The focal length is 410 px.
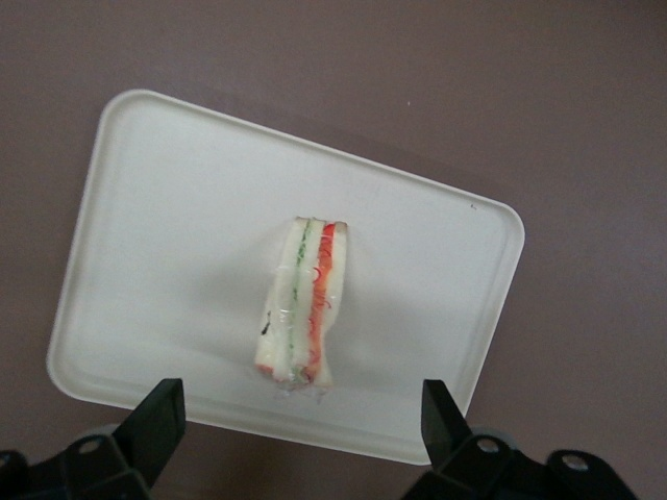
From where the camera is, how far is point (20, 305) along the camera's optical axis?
334 millimetres

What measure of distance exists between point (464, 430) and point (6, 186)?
0.378 meters

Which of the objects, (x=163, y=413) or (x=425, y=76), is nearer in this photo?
(x=163, y=413)

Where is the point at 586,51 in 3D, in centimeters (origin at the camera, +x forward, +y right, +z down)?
(36.6, 22.8, -18.6)

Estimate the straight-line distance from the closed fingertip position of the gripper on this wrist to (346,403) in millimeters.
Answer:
236

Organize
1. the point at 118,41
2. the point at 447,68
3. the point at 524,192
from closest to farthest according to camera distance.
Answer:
the point at 118,41 → the point at 447,68 → the point at 524,192

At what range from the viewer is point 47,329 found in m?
0.339

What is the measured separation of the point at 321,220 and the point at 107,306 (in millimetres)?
196

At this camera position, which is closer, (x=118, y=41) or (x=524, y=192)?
(x=118, y=41)

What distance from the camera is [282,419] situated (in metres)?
0.375

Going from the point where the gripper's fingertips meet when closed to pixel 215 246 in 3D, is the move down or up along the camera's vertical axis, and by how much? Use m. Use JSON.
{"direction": "up", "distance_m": 0.060}

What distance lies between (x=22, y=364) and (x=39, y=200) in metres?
0.139

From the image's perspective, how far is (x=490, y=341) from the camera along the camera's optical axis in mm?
392

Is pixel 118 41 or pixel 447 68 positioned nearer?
pixel 118 41

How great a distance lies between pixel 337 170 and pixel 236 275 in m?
0.127

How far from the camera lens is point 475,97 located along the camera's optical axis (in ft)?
1.177

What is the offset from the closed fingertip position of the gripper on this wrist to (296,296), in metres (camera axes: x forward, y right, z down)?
(0.176, -0.021, -0.018)

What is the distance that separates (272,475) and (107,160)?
318mm

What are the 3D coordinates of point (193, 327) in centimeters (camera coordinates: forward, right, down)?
(35.3, -12.5, 6.3)

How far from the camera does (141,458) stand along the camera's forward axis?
0.116m

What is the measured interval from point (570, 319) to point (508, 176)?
15.9cm

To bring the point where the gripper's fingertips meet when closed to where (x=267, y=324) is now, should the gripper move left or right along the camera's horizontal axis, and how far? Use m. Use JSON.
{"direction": "left", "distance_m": 0.049}

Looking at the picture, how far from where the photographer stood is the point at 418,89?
0.351 metres

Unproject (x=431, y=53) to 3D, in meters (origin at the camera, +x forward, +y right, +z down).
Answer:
(0.349, 0.083, -0.175)

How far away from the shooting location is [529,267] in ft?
1.273

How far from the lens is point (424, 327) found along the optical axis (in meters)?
0.381

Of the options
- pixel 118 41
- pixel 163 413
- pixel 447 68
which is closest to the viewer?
pixel 163 413
